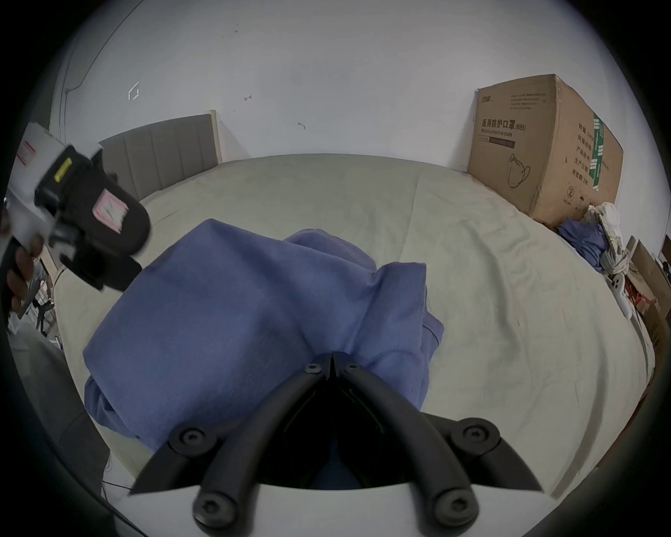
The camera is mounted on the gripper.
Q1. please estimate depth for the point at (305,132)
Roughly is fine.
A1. 92 cm

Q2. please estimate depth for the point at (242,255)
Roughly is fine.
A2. 15 cm

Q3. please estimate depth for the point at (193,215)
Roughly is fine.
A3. 32 cm

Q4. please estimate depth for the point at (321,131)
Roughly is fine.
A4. 90 cm

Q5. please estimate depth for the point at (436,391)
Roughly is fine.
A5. 10 cm

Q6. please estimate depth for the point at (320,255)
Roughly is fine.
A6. 14 cm

